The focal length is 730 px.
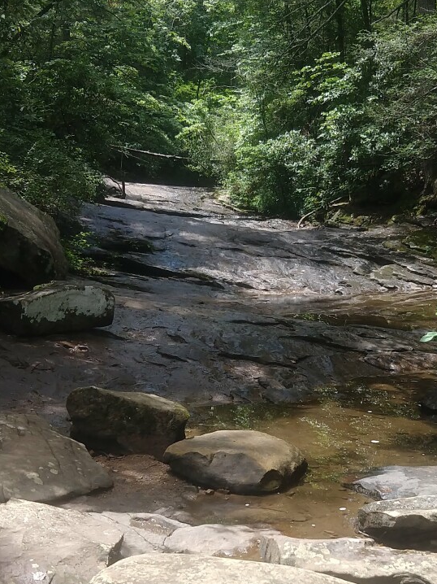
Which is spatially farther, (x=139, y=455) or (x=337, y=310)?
(x=337, y=310)

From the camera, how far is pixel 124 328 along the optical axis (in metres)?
9.40

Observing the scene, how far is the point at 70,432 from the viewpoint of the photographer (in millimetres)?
6207

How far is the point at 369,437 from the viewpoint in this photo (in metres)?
6.54

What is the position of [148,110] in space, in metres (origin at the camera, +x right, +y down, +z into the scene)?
(-1.37, -3.60, 15.80)

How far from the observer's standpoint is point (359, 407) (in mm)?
7424

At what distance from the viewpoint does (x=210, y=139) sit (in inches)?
1022

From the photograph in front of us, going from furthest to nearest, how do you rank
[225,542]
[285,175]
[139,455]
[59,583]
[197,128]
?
[197,128] → [285,175] → [139,455] → [225,542] → [59,583]

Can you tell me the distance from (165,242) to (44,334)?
6.54 m

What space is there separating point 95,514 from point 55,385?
3.14 m

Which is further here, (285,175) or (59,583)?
(285,175)

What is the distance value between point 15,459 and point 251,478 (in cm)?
164

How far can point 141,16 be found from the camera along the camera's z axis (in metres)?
15.6

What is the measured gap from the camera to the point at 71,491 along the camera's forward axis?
4919mm

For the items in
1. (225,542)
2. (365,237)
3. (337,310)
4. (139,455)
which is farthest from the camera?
(365,237)

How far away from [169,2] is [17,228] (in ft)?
67.1

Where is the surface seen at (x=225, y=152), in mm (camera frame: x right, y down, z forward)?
(295, -4371, 24570)

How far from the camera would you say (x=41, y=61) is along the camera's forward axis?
519 inches

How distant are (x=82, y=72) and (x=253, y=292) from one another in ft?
14.8

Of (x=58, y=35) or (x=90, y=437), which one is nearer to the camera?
(x=90, y=437)

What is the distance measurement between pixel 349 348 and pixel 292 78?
1292 cm

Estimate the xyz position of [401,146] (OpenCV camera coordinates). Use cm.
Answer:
(369, -285, 1492)

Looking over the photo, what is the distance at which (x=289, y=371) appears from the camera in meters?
8.48
